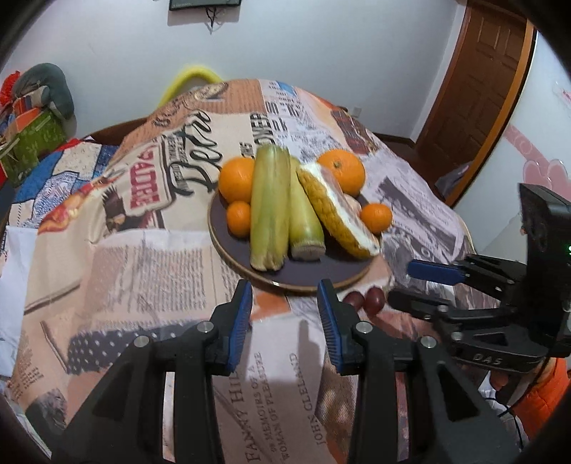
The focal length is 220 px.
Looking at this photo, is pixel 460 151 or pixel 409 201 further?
pixel 460 151

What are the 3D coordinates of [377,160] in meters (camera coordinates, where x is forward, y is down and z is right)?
(0.410, -0.145, 0.187)

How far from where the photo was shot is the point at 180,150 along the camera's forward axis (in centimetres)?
31.2

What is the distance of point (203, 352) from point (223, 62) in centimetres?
146.3

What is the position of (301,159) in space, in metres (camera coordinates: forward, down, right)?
(0.366, -0.124, 0.026)

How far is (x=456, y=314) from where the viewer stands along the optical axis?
0.336ft

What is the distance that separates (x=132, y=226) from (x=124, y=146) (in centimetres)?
38.4

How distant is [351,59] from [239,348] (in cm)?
177.6

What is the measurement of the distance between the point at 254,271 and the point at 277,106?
18.00 inches

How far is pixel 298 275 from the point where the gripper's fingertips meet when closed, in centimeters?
6.7

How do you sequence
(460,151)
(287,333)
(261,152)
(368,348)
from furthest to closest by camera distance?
(460,151)
(261,152)
(287,333)
(368,348)

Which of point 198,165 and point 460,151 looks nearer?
point 198,165

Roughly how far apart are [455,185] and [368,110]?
0.970 m

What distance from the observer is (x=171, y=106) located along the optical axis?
47.4 cm

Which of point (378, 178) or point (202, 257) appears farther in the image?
point (378, 178)

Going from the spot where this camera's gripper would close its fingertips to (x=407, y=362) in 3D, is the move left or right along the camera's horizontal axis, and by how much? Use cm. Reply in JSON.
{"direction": "right", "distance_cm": 4.3}

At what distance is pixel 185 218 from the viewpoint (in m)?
0.217

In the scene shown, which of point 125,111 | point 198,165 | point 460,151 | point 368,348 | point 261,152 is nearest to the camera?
point 368,348

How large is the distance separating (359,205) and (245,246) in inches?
5.27

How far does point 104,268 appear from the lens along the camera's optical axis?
0.528ft

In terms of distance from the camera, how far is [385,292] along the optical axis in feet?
0.661

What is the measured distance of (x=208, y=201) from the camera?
24.2cm

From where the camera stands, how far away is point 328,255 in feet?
0.731

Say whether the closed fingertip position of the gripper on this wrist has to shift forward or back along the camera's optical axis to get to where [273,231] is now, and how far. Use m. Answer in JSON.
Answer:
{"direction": "forward", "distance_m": 0.049}

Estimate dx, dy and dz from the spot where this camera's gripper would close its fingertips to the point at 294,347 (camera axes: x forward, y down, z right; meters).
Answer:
(0.025, 0.057, 0.007)

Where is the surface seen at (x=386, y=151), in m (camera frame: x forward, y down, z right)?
(0.481, -0.197, 0.250)

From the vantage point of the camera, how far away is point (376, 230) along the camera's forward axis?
0.742ft
